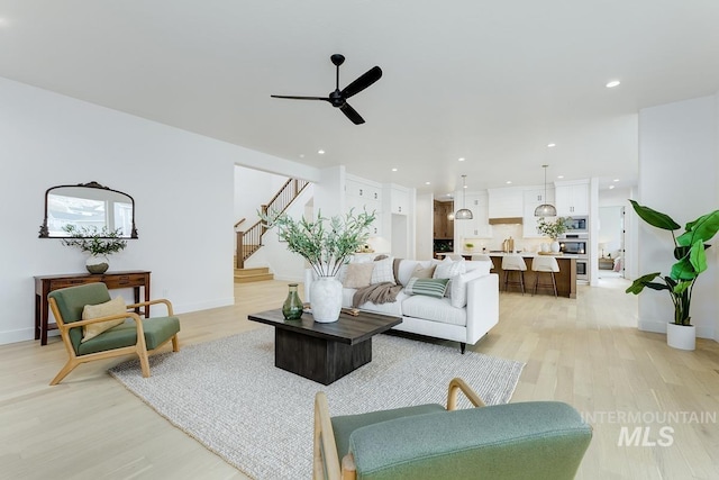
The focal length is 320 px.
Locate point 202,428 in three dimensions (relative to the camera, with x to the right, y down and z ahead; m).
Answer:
(-0.98, 1.18, 1.97)

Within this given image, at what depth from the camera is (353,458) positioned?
683 millimetres

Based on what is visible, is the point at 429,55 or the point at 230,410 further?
the point at 429,55

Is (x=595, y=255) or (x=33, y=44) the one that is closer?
(x=33, y=44)

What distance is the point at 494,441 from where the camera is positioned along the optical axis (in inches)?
25.8

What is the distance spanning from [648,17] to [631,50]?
18.4 inches

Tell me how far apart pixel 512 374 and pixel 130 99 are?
5227 mm

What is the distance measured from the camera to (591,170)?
723 cm

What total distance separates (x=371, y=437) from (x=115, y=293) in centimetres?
501

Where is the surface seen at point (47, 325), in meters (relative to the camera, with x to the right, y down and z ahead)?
(-3.48, 0.95, 3.54)

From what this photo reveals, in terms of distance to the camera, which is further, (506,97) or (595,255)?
(595,255)

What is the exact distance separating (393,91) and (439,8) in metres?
1.28

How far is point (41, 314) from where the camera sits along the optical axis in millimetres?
3611

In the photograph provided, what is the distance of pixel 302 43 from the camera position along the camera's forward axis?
9.05 ft

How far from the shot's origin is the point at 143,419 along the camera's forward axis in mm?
2088

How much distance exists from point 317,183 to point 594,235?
7.40m

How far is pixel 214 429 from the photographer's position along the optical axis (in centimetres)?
196

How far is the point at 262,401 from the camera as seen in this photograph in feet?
7.56

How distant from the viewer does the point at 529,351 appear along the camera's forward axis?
3410 mm

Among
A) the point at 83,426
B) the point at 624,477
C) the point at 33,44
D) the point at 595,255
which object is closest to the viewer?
the point at 624,477

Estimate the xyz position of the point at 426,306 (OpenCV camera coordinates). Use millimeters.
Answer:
(747, 741, 3533)

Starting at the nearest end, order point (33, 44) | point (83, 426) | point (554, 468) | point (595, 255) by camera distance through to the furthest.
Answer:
1. point (554, 468)
2. point (83, 426)
3. point (33, 44)
4. point (595, 255)

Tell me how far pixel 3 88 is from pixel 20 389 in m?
3.28
